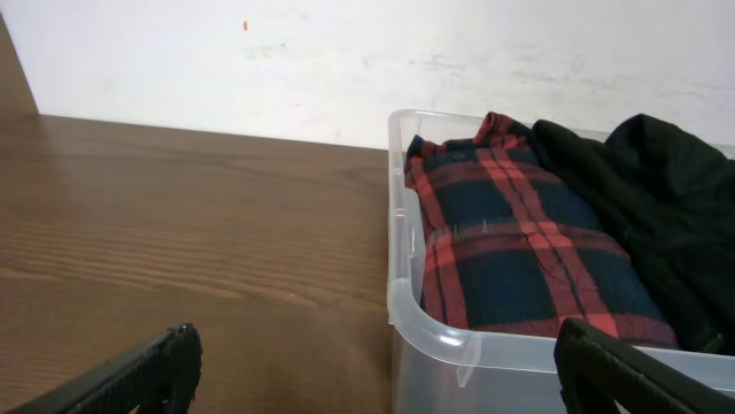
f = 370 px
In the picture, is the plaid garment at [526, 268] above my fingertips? Yes
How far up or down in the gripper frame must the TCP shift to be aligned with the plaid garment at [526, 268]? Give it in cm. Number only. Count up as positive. -6.1
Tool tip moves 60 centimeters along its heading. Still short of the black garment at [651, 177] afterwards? No
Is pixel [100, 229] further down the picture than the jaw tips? No
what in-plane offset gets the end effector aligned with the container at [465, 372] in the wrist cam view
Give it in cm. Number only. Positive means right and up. +3.7, -4.4
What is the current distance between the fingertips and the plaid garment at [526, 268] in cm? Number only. 16.3
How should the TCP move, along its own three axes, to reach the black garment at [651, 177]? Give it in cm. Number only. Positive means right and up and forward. +25.9, -5.3, +24.6
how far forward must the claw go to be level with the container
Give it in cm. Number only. 2.7
